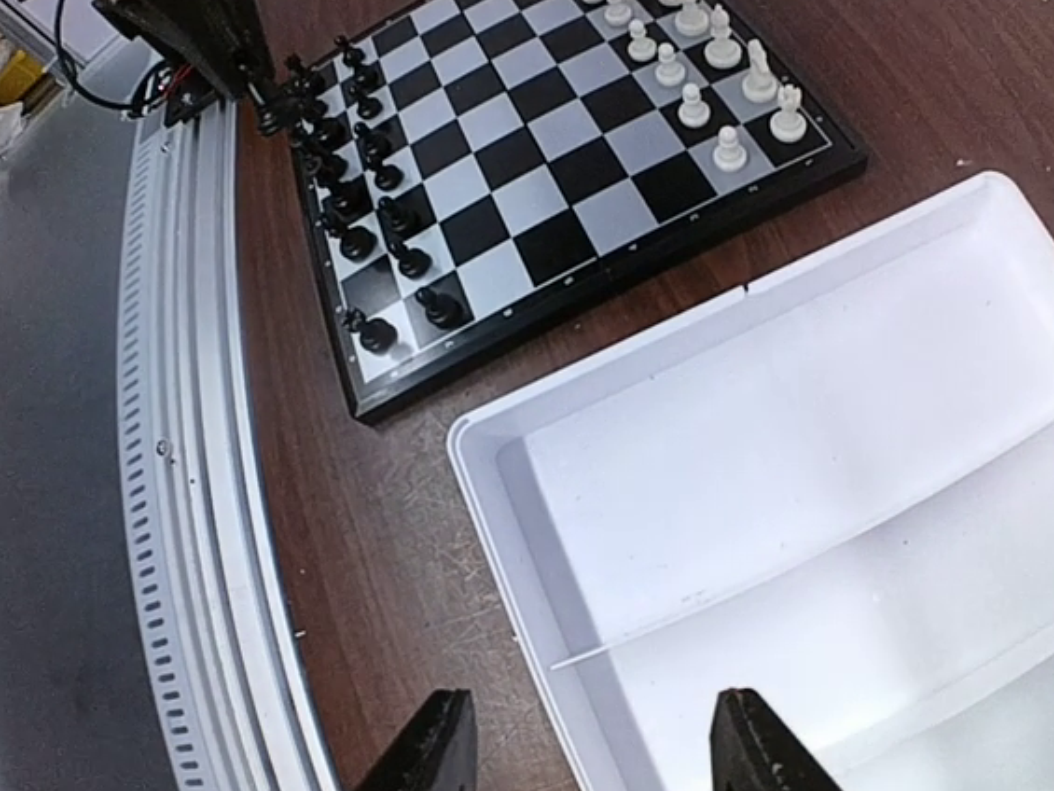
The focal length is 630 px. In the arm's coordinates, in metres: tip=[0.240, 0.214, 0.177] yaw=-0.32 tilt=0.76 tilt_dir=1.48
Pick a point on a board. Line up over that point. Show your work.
Board: pixel (556, 185)
Going straight down, the gripper lands at: (677, 642)
Gap right in the picture ≈ -0.045 m
Gap up in the picture ≈ 0.213 m
Picture right, in the arm's axes = (cos(yaw), sin(yaw)) = (cos(-0.32), sin(-0.32)) = (0.949, -0.315)
Picture up, in the arm's axes = (-sin(yaw), cos(yaw)) = (0.315, 0.949)
Move = gap right × picture right + gap up × picture up = -0.045 × (0.949, -0.315) + 0.213 × (0.315, 0.949) = (0.024, 0.216) m
Goal = tip + move = (0.240, 0.214) + (0.024, 0.216) = (0.264, 0.430) m
Length of the move = √(0.024² + 0.216²) = 0.217 m
Lined up already (within 0.02 m)? 0.217 ≥ 0.02, so no
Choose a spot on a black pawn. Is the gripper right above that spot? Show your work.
Black pawn: pixel (444, 310)
Going straight down, the gripper lands at: (677, 642)
Gap right in the picture ≈ -0.099 m
Gap up in the picture ≈ 0.150 m
Picture right, in the arm's axes = (cos(yaw), sin(yaw)) = (cos(-0.32), sin(-0.32)) = (0.949, -0.315)
Picture up, in the arm's axes = (-sin(yaw), cos(yaw)) = (0.315, 0.949)
Move = gap right × picture right + gap up × picture up = -0.099 × (0.949, -0.315) + 0.150 × (0.315, 0.949) = (-0.047, 0.174) m
Goal = tip + move = (0.240, 0.214) + (-0.047, 0.174) = (0.193, 0.388) m
Length of the move = √((-0.047)² + 0.174²) = 0.180 m
Lined up (within 0.02 m)? 0.180 ≥ 0.02, so no
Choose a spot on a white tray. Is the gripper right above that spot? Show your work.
White tray: pixel (862, 491)
Going straight down, the gripper lands at: (677, 642)
Gap right in the picture ≈ 0.080 m
Gap up in the picture ≈ 0.057 m
Picture right, in the arm's axes = (cos(yaw), sin(yaw)) = (cos(-0.32), sin(-0.32)) = (0.949, -0.315)
Picture up, in the arm's axes = (-sin(yaw), cos(yaw)) = (0.315, 0.949)
Move = gap right × picture right + gap up × picture up = 0.080 × (0.949, -0.315) + 0.057 × (0.315, 0.949) = (0.094, 0.029) m
Goal = tip + move = (0.240, 0.214) + (0.094, 0.029) = (0.334, 0.243) m
Length of the move = √(0.094² + 0.029²) = 0.098 m
Lined up (within 0.02 m)? 0.098 ≥ 0.02, so no
